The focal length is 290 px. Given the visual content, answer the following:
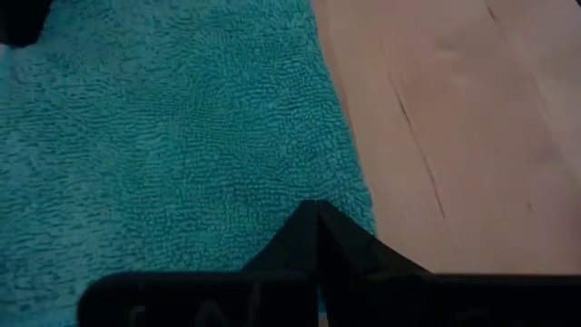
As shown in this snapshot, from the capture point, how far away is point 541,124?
13.9 cm

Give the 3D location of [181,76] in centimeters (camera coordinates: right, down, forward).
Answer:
(-5.0, -4.0, 13.0)

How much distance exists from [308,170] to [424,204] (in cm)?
5.0

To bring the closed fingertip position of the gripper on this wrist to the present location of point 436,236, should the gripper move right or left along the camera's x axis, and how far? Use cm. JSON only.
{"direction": "right", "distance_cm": 4.6}

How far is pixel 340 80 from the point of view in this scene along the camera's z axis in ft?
0.47

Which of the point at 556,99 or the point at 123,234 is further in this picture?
the point at 556,99

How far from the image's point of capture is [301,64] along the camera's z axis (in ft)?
0.44

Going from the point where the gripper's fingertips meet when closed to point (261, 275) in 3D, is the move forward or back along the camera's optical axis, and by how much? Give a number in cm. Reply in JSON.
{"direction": "back", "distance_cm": 7.5}

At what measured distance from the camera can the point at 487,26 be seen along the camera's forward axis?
165 mm

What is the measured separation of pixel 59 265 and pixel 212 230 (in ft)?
0.17

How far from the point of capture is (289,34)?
14.1cm

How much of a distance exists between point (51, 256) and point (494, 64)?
0.704 ft

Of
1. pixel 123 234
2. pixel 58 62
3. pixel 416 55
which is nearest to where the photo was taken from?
pixel 123 234

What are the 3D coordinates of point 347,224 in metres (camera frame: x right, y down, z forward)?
(0.015, 0.016, 0.083)

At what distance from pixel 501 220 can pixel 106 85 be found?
0.18 m

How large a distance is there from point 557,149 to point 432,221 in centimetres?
7.4

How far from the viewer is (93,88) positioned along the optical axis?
0.13 metres

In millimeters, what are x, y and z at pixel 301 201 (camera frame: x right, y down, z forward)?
(3, 13, 111)

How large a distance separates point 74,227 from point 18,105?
0.06 m

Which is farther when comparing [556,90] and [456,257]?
[556,90]

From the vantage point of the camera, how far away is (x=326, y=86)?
0.13 metres

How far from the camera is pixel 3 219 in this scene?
10.4cm

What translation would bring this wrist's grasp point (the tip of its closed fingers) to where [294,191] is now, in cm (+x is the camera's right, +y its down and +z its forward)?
(-1.0, -1.0, 0.3)

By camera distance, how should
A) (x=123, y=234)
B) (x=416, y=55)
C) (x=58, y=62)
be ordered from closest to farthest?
(x=123, y=234)
(x=58, y=62)
(x=416, y=55)

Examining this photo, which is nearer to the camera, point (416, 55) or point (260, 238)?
point (260, 238)

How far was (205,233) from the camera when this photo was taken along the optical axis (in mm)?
106

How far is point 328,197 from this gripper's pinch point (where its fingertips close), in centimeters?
0.8
